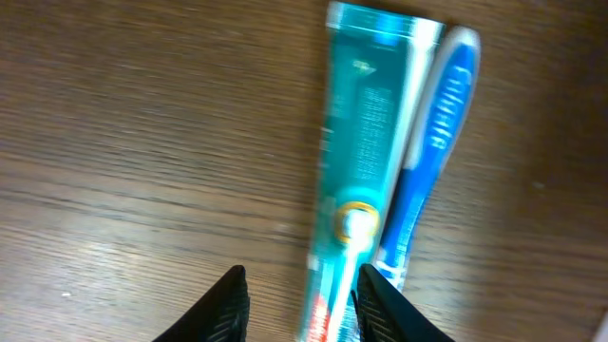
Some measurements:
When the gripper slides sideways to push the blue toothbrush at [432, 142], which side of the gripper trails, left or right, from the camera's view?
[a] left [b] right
[a]

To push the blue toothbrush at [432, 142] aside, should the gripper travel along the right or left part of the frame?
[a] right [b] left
[a]

